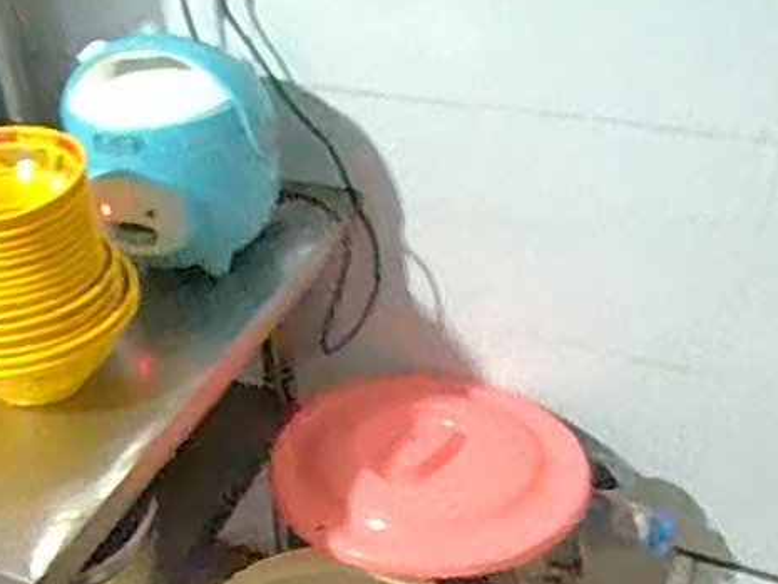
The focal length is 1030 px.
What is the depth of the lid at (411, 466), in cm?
124.1
